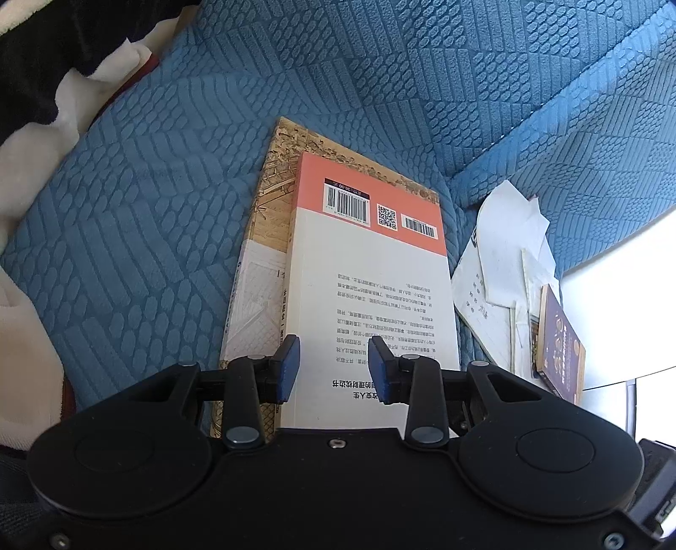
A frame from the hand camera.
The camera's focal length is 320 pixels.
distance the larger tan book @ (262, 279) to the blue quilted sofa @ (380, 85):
24cm.
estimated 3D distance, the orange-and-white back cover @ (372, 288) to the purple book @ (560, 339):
39cm.
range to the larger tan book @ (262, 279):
19cm.
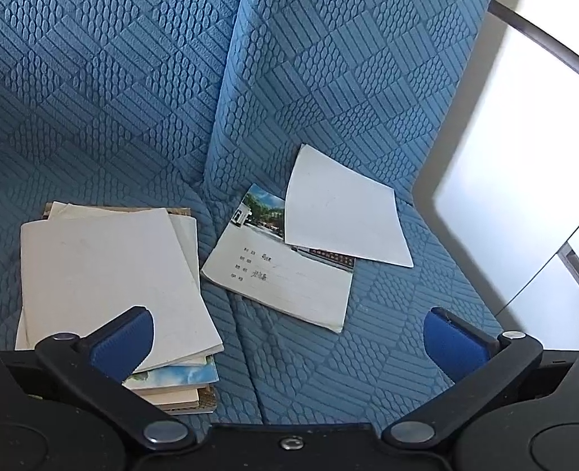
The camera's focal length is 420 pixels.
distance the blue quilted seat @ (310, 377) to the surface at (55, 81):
45cm.
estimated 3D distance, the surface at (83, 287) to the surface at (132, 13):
30cm.
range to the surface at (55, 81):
43cm.
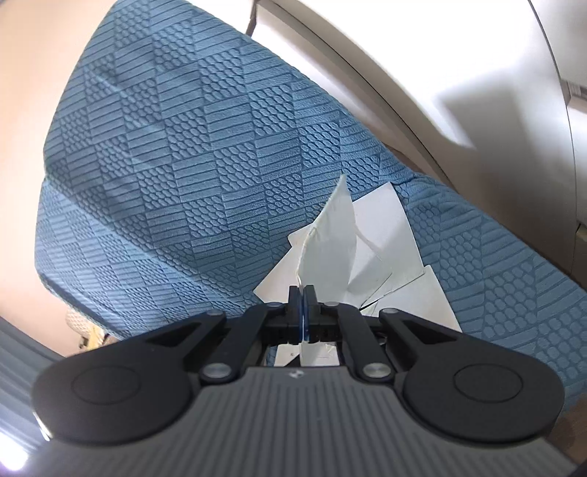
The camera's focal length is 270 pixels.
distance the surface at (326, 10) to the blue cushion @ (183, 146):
26cm.
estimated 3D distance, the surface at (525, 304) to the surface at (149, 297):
58cm.
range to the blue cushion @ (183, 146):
33cm.
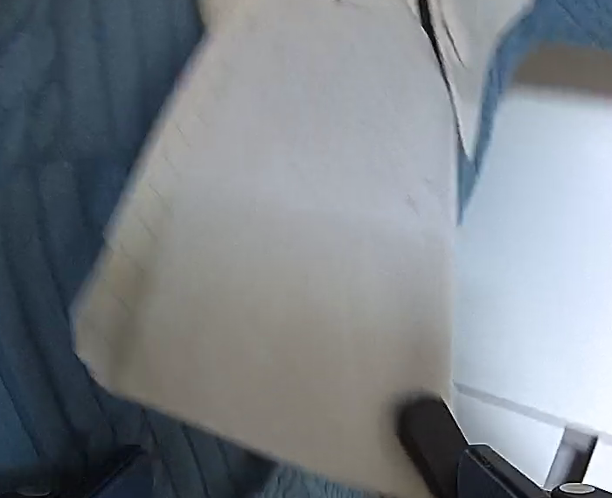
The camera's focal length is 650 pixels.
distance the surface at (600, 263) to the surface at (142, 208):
40cm.
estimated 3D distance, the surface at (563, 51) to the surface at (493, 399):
30cm.
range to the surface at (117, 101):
13cm.
